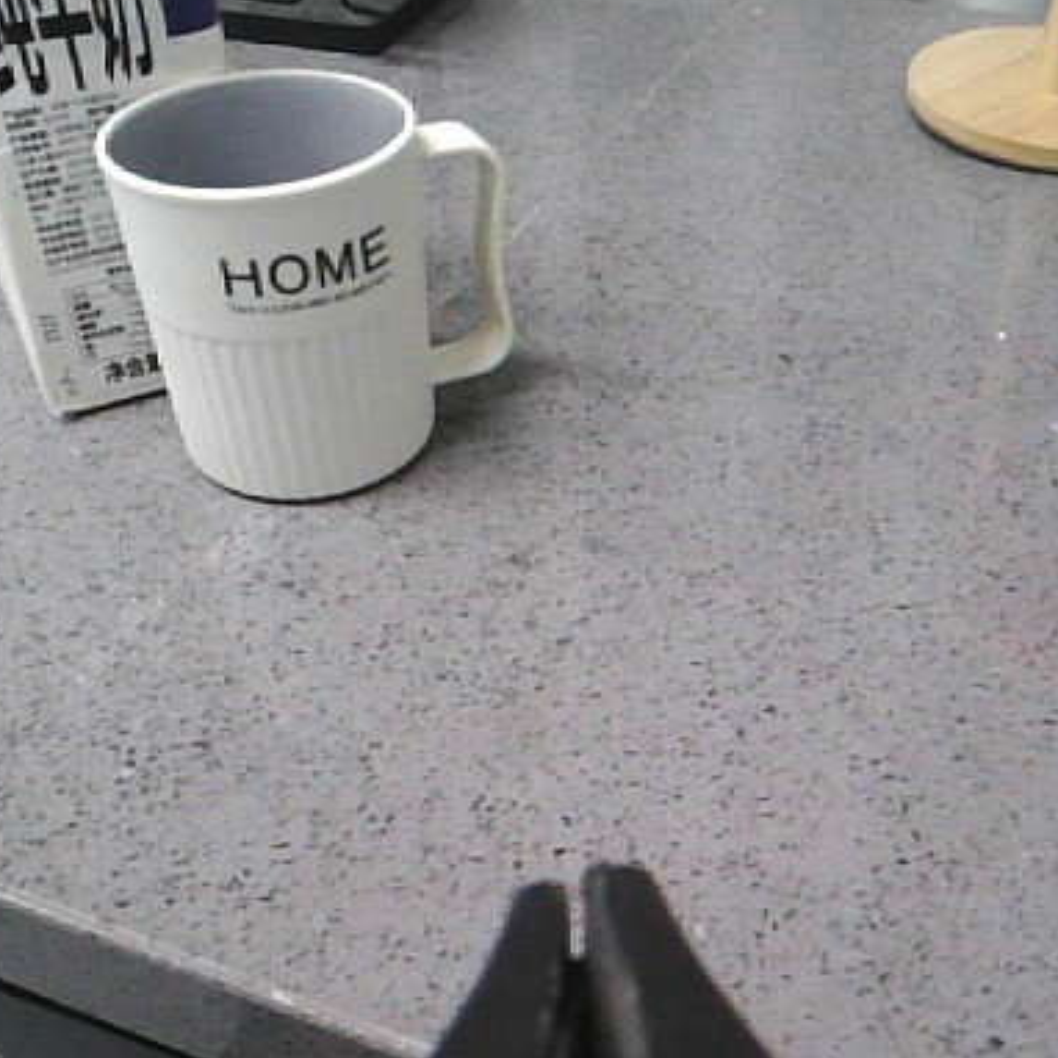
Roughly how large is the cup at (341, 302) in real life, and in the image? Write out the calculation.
Actual span ≈ 11.6 cm
Edges: (272, 69), (392, 470)
Span in pixels = √((392 − 272)² + (470 − 69)²) = 419 px
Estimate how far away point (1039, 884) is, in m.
0.29
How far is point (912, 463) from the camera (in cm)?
40.7
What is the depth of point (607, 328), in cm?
46.8
